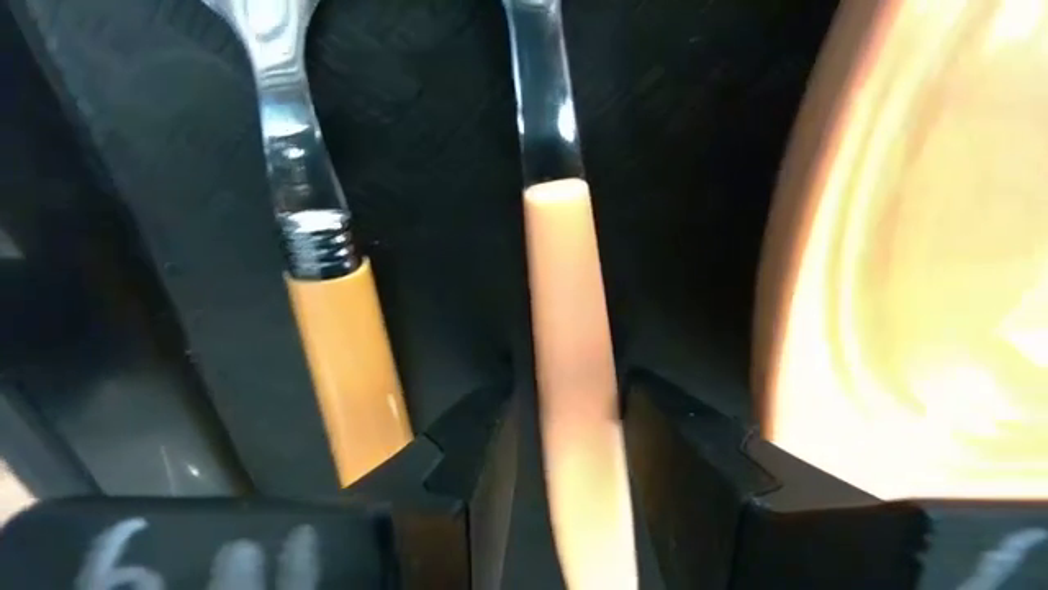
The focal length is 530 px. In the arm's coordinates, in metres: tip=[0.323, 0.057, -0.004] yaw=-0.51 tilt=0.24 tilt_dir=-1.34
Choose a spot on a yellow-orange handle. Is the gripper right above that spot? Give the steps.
Yellow-orange handle: at (336, 305)
Where the gripper would land: (576, 392)
Error right in the image ≈ -0.042 m
Error up in the image ≈ 0.027 m
Image right, in the arm's axes = (cos(yaw), sin(yaw)) = (cos(-0.51), sin(-0.51)) = (0.873, -0.488)
Image up, in the arm's axes = (-sin(yaw), cos(yaw)) = (0.488, 0.873)
Move = error right × image right + error up × image up = -0.042 × (0.873, -0.488) + 0.027 × (0.488, 0.873) = (-0.023, 0.044) m
Goal = tip + move = (0.323, 0.057) + (-0.023, 0.044) = (0.300, 0.101) m
Distance to move = √((-0.023)² + 0.044²) = 0.050 m
Lined up (within 0.02 m)? 0.050 ≥ 0.02, so no
